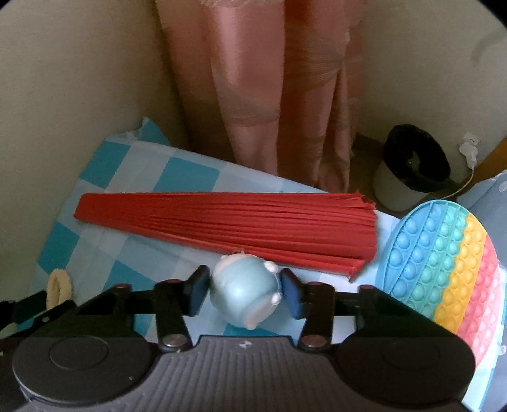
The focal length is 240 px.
Would nudging the red fan rightward in the camera's view give it more room from the round pale-blue plush toy? -> Yes
Viewed from the camera, which direction does the round pale-blue plush toy move if it trades places with the red fan: left or right? -> Right
